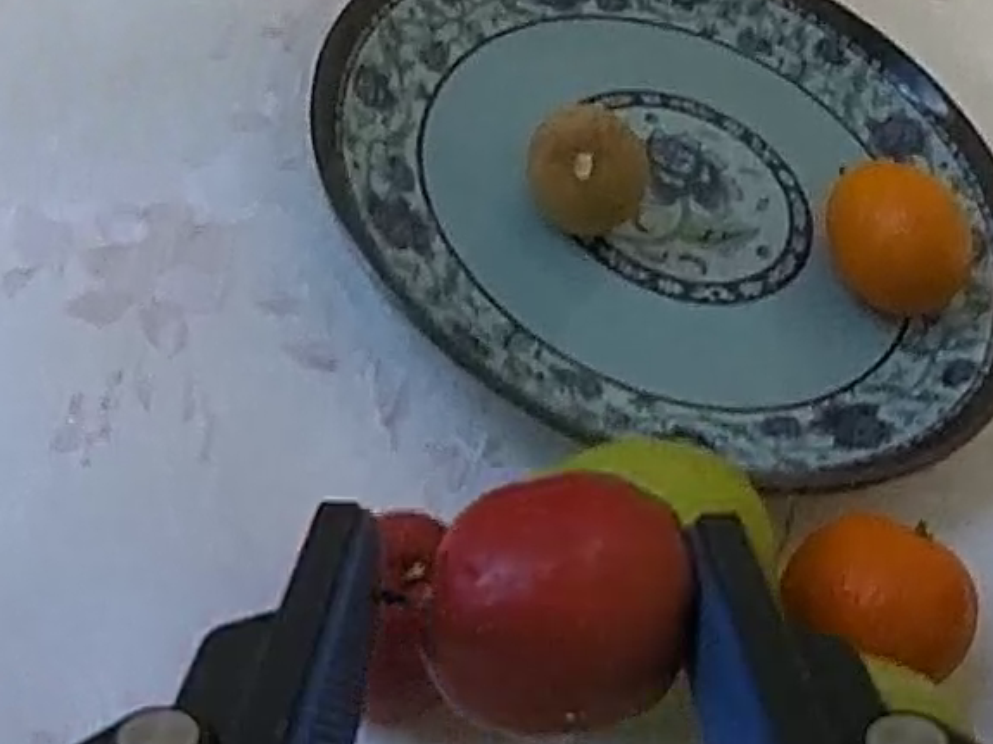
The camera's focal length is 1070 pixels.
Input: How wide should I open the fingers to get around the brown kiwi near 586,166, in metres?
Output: Best guess: 0.025 metres.
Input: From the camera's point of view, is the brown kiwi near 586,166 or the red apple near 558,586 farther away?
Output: That's the brown kiwi.
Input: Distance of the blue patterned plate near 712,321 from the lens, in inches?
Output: Maybe 8.9 inches.
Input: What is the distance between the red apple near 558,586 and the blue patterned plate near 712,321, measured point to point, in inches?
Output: About 5.0 inches.
